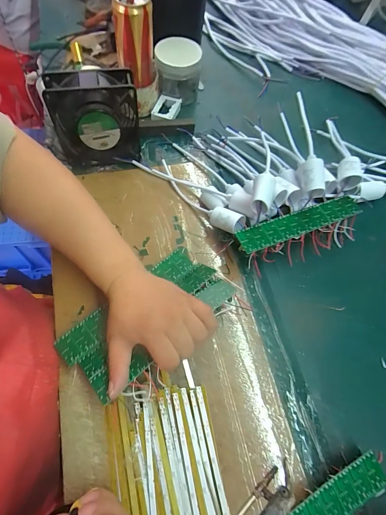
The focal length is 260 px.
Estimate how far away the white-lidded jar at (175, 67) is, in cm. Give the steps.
Endpoints: (182, 37), (182, 104)
Actual span ~ 12.4 cm
Span in pixels = 104 - 37 = 67 px
Distance = focal length * actual span / span in pixels = 260 * 12.4 / 67 = 48.1 cm
